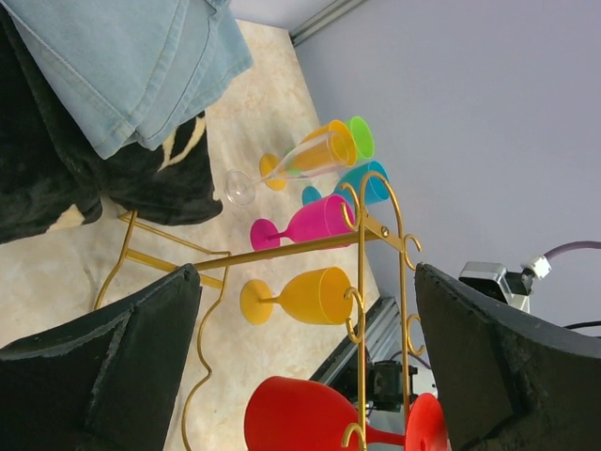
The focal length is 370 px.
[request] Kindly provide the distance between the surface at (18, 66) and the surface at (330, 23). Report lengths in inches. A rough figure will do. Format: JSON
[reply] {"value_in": 30}
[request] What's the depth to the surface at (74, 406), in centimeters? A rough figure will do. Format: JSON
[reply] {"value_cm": 7}
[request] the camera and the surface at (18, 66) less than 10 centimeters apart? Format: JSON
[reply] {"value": false}
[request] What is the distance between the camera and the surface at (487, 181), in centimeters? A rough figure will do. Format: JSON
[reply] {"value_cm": 79}
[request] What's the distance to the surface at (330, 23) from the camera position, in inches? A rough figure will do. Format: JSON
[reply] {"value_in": 34}
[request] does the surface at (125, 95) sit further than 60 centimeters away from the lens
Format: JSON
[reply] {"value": false}
